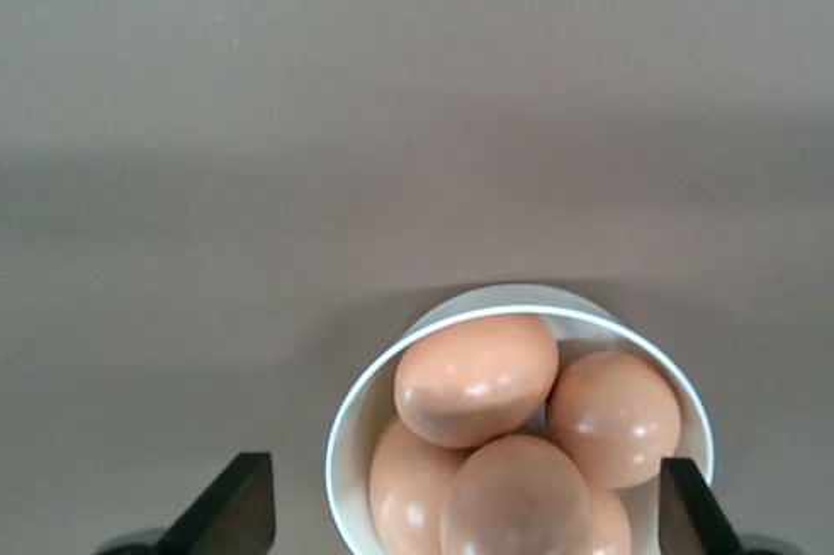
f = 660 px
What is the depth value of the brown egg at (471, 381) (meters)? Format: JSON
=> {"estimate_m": 0.197}
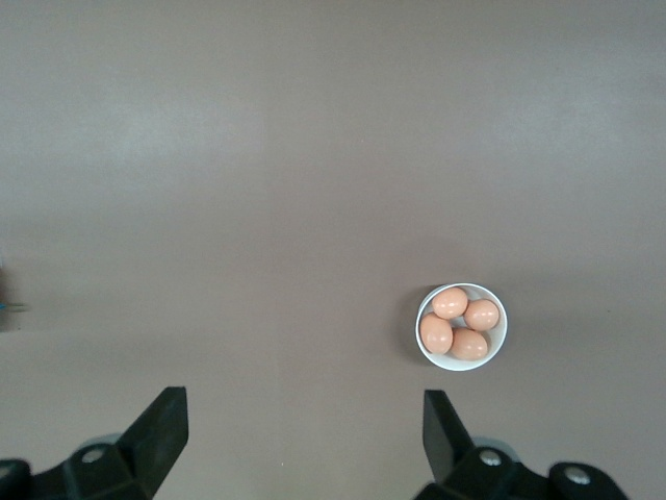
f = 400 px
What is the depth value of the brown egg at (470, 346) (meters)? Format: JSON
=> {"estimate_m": 0.517}
